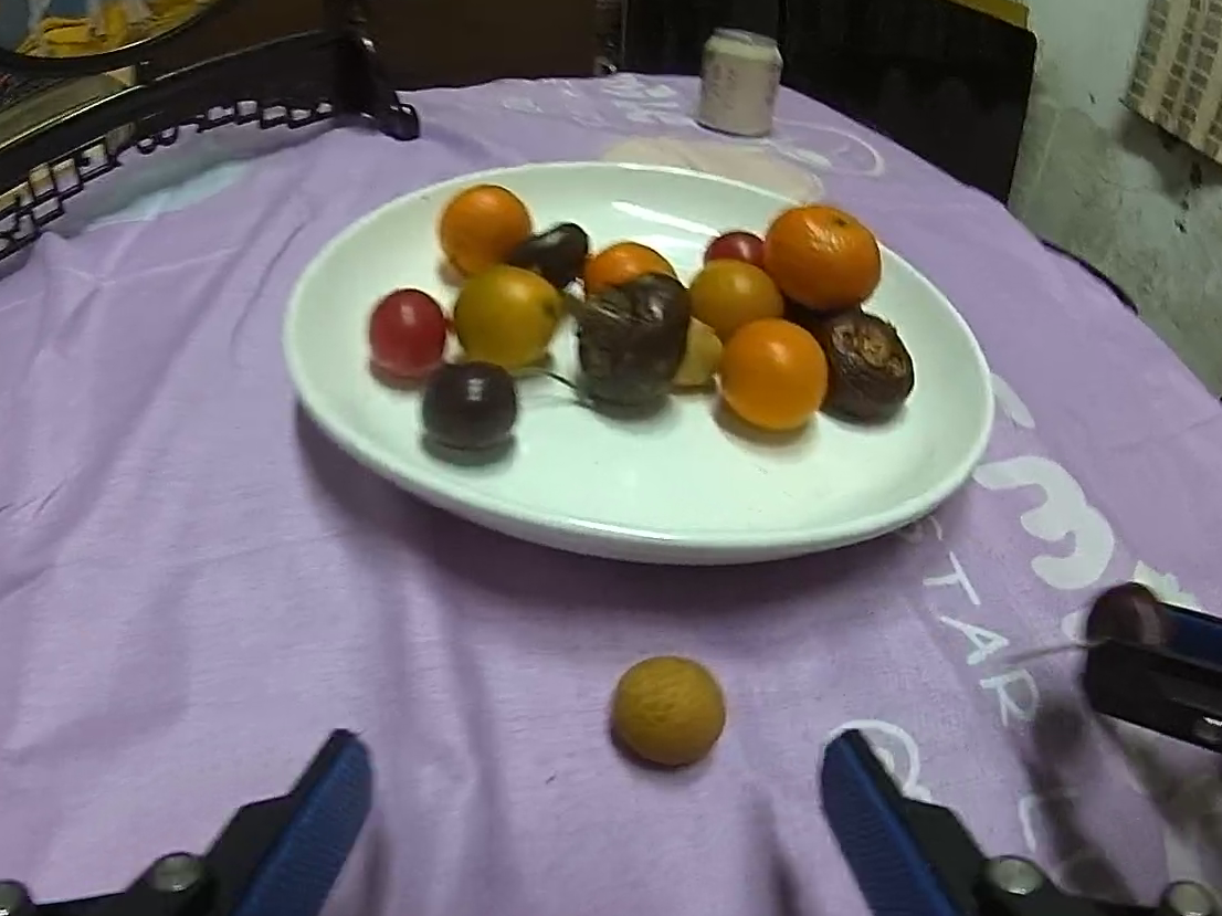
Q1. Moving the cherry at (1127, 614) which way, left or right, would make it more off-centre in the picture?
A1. right

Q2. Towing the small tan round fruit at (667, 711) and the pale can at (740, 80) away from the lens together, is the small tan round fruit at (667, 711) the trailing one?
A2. yes

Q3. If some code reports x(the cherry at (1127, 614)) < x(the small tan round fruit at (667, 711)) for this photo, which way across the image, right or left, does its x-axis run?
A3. left

